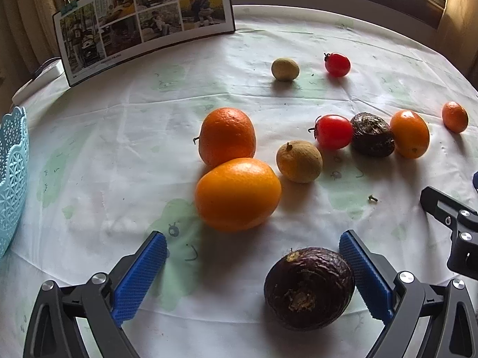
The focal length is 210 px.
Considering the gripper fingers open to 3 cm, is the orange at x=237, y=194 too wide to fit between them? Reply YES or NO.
YES

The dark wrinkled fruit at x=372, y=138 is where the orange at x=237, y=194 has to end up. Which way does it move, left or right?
right

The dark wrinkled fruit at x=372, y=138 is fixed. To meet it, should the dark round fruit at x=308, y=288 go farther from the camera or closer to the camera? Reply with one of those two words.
farther

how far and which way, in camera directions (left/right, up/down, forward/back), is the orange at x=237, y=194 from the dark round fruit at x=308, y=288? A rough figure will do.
left 3 cm, up 4 cm and forward 2 cm

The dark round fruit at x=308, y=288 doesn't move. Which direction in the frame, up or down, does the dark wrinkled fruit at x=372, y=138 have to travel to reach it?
down

